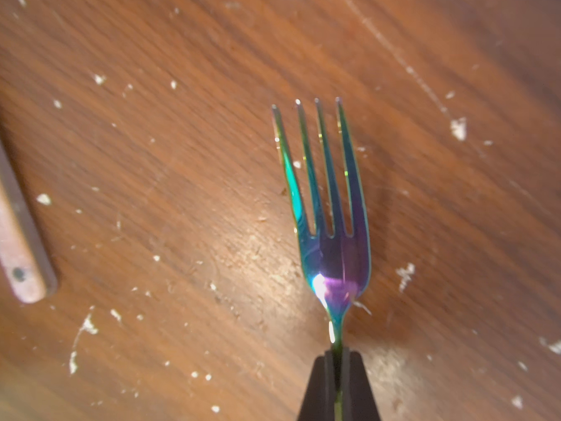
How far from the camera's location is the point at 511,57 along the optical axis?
76 mm

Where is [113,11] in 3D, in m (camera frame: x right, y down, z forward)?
(-0.059, -0.067, 0.111)

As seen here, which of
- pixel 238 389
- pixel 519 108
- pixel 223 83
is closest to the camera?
pixel 519 108

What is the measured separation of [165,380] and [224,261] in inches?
2.50

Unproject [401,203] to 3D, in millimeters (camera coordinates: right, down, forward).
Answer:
(43, -2, 93)

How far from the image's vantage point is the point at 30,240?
134mm

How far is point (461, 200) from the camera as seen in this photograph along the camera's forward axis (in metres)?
0.087

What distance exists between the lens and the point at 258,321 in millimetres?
116

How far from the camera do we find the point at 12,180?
13.4 cm

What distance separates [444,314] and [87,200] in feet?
0.485

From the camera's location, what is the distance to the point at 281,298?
0.366 feet

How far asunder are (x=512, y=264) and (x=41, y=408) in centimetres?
22.4

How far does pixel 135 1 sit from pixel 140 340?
4.96 inches

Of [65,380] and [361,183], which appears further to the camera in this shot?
[65,380]

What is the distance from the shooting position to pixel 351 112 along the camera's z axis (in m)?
0.093

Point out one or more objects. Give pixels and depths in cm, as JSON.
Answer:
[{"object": "fork", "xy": [336, 259], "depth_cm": 9.2}]

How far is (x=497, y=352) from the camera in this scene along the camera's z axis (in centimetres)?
9.1

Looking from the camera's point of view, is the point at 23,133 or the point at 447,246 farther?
the point at 23,133
